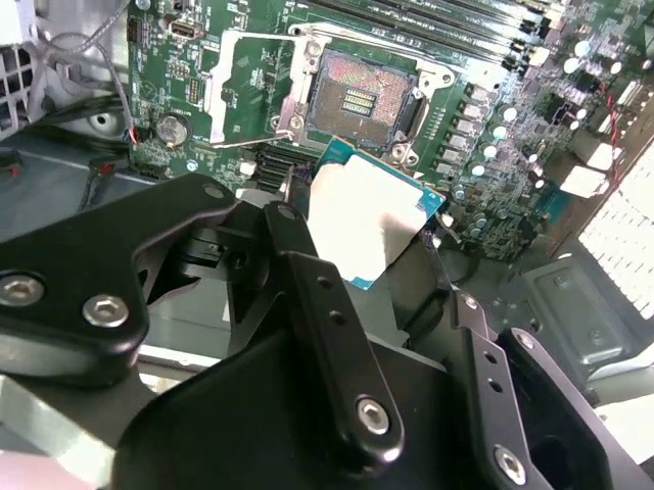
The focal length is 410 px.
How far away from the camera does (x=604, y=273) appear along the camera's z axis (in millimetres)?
242

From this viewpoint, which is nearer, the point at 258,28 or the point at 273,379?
the point at 273,379

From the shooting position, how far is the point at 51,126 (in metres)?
0.287

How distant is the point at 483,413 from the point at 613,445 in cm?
3.7

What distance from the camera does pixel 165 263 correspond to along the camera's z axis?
10.2 centimetres

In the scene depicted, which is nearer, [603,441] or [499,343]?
[603,441]

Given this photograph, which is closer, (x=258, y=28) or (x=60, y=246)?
(x=60, y=246)

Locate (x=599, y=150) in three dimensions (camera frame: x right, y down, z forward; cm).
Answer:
(16.7, -5.6, 24.4)

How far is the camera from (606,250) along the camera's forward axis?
245 mm

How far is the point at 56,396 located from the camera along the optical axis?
0.058m

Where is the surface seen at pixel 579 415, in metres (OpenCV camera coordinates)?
(0.059, 0.041, 0.093)

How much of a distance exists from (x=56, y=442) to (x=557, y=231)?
306 mm

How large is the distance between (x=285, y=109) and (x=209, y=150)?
6.3 cm

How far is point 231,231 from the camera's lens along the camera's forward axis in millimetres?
104

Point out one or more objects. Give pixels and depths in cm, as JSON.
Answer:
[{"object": "cpu cover", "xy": [215, 98], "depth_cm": 20.5}]

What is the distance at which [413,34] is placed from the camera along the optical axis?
0.232m

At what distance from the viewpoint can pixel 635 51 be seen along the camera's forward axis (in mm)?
233
